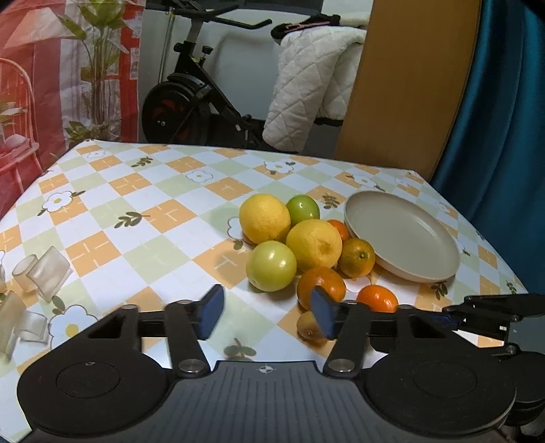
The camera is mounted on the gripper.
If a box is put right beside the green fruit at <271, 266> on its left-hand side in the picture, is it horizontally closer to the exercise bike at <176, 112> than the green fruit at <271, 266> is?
Yes
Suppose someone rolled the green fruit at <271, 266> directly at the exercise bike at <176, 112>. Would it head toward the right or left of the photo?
Left
